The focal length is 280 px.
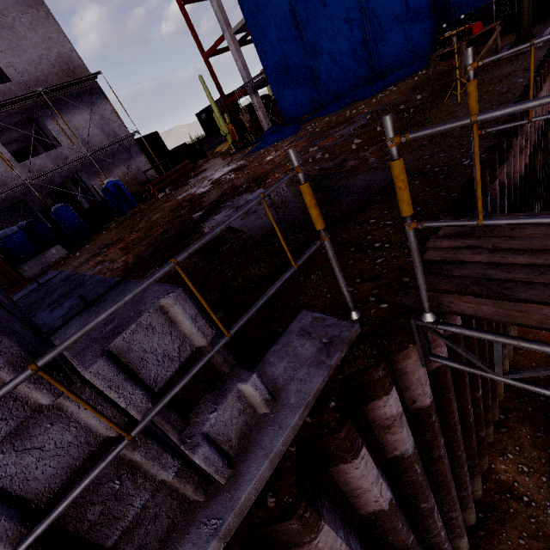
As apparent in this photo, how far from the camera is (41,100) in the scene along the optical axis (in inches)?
704

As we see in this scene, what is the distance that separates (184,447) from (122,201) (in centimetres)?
2212

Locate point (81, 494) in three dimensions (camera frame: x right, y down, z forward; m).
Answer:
(-0.85, 0.97, 1.21)

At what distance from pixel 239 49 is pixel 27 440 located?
2929 centimetres

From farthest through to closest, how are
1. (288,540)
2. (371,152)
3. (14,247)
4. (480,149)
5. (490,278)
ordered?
(14,247) → (371,152) → (480,149) → (490,278) → (288,540)

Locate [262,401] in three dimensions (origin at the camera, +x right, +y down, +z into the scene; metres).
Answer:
(-0.08, 0.86, 1.87)

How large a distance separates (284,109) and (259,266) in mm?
21832

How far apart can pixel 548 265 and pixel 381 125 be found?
7.12 metres

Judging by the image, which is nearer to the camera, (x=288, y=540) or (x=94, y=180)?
(x=288, y=540)

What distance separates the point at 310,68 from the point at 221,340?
72.0 ft

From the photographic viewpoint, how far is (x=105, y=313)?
109cm

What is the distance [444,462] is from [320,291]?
2.69 metres

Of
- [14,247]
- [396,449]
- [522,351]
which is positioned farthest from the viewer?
[14,247]

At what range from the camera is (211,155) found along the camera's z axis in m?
31.0

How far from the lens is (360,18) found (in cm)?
1492

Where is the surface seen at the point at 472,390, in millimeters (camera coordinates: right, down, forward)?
(3118, 1827, 4348)

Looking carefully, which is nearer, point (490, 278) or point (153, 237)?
point (490, 278)

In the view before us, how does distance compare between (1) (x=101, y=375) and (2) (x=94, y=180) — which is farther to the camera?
(2) (x=94, y=180)

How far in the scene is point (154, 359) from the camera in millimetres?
1454

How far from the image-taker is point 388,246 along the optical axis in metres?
3.01

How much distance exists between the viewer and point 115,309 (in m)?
1.11

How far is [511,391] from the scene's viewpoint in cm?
631

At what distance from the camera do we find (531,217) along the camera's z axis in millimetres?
1257
